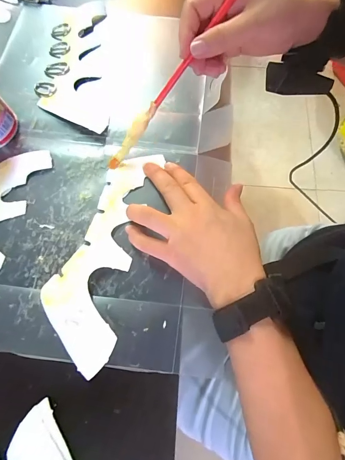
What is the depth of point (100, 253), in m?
0.289
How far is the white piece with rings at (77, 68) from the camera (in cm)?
37.9
